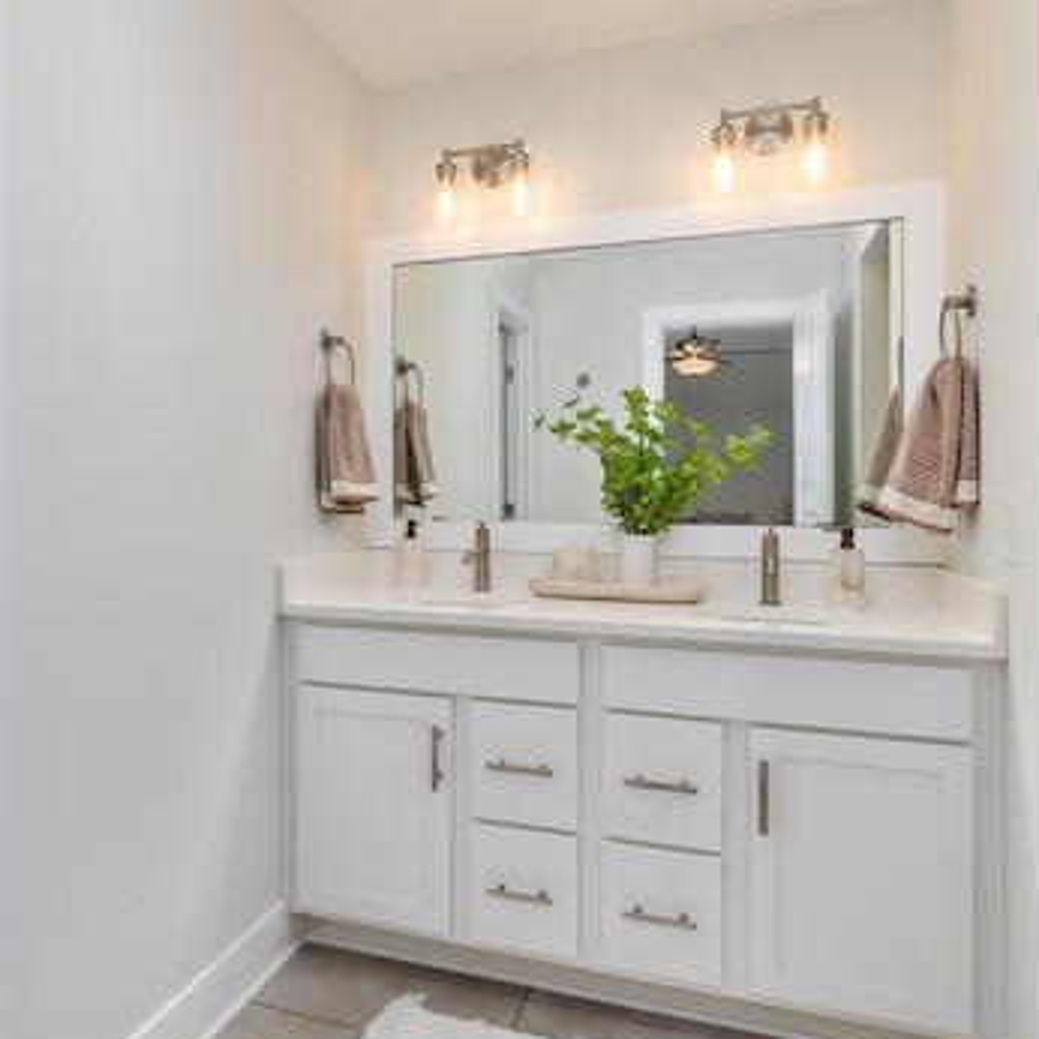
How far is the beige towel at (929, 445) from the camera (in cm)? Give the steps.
Edge pixels: (970, 361), (911, 525)
Actual size ≈ 36.8 cm
Size in pixels = √((970 − 911)² + (525 − 361)²) = 174 px
Focal length ≈ 930 px
Depth = focal length × actual size / size in pixels = 930 × 36.8 / 174 = 196.7 cm
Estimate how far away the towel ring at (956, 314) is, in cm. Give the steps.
Edge pixels: (967, 285), (953, 354)
Actual size ≈ 15.7 cm
Size in pixels = √((967 − 953)² + (354 − 285)²) = 70 px
Depth = focal length × actual size / size in pixels = 930 × 15.7 / 70 = 208.6 cm
